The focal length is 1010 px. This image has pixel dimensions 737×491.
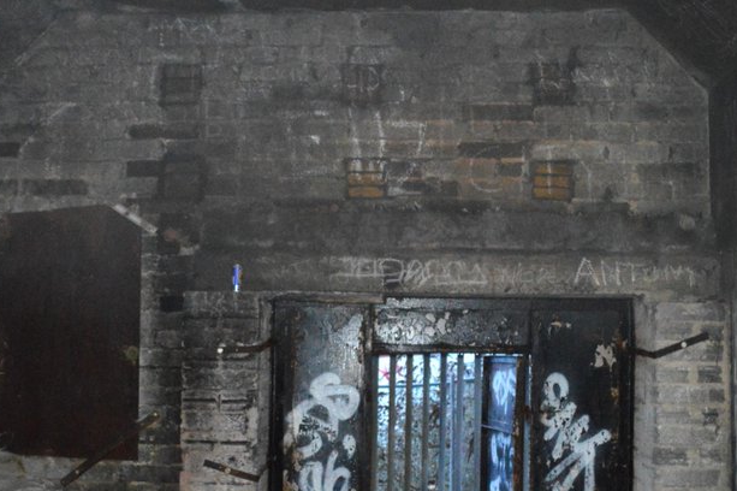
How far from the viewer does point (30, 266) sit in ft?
21.2

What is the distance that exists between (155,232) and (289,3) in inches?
66.1

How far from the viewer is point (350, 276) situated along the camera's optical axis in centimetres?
632

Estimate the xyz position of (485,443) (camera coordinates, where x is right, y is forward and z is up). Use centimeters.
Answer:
(92, 796, -157)

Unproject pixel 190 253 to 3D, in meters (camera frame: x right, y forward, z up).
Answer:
(-1.14, 6.38, -0.05)

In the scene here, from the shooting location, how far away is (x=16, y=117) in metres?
6.53

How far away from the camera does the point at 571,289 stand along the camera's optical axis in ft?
20.8

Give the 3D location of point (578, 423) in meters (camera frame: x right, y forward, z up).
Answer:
(1.37, 6.60, -1.16)

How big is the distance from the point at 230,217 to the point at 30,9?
1771mm

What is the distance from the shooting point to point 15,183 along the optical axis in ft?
21.3

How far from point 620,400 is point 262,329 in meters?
2.40

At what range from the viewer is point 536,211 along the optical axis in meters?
6.39

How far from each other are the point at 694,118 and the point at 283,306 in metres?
2.88

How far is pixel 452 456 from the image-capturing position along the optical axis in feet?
31.5

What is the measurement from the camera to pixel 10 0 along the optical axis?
5946 mm

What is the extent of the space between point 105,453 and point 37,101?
2329 mm

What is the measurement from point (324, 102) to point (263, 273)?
117 cm

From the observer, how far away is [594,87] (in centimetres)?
652
